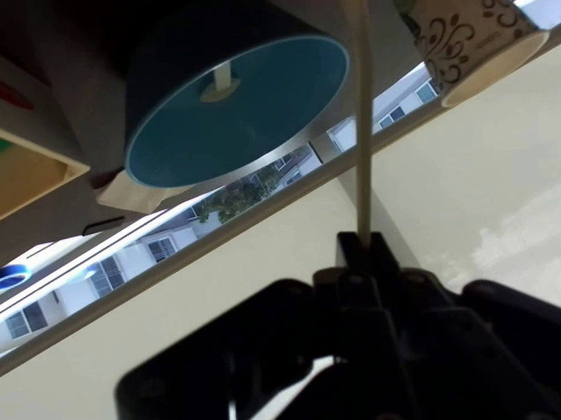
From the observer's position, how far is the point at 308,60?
31.7 cm

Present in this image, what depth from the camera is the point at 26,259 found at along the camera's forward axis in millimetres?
1093

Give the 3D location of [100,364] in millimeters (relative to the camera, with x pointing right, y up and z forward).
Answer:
(-439, -378, 1047)

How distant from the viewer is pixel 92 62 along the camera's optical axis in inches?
10.82

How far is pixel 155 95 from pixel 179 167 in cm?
11.5

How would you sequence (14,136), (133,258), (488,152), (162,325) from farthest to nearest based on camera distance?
(133,258) → (162,325) → (488,152) → (14,136)

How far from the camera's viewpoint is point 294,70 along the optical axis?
340 mm

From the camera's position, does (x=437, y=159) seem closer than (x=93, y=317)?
Yes

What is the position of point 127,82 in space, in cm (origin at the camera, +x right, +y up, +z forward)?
(-9.7, 8.1, 27.4)

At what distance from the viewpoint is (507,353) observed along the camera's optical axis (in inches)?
3.47

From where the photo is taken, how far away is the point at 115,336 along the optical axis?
1045 millimetres

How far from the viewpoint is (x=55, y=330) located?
1.071 metres

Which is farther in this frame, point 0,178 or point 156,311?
point 156,311

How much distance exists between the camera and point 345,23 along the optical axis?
392 mm

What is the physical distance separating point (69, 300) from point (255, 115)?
1.103 meters

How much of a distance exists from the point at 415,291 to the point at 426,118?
901 mm

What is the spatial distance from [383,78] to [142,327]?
0.801 m

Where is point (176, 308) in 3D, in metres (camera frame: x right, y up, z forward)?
(-0.249, -0.238, 1.027)

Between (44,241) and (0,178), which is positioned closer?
(0,178)

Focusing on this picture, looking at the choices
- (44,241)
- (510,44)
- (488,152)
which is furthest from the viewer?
(488,152)

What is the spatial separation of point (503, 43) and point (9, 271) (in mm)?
1170

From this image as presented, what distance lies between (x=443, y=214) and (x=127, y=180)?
0.710 m

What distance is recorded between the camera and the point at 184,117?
0.355 m
